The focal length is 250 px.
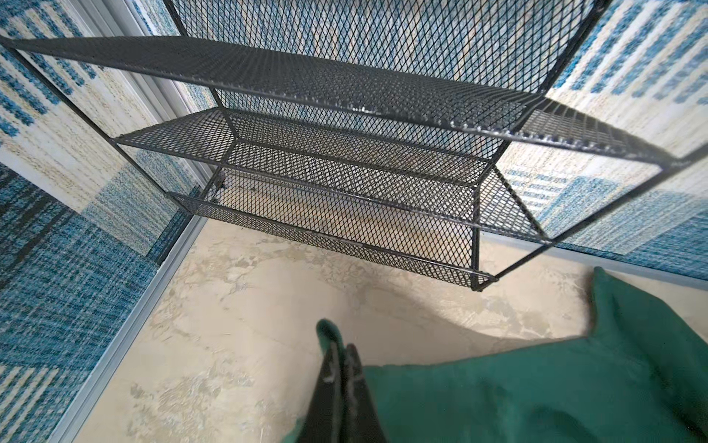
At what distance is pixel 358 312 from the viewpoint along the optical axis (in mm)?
304

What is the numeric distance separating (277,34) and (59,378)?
44.3cm

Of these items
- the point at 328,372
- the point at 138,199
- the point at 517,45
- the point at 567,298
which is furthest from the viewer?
the point at 138,199

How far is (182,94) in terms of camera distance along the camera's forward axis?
0.339 m

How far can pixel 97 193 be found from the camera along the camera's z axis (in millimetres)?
293

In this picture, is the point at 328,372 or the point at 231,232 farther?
the point at 231,232

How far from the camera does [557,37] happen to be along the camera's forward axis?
0.597ft

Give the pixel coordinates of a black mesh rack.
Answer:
[345, 154]

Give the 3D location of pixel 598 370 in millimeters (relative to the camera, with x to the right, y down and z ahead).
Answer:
(269, 152, 257)

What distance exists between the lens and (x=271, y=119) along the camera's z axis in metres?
0.320

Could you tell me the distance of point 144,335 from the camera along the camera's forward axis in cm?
30.1

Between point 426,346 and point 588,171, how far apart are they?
250 mm

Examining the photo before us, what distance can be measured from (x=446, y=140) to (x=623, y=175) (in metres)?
0.182

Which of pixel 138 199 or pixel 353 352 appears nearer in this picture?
pixel 353 352

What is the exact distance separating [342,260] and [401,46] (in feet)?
0.779

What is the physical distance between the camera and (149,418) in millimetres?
259

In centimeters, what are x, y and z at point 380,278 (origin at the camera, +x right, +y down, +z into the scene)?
(5.2, 7.8, 32.5)

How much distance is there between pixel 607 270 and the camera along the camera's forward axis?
0.320m
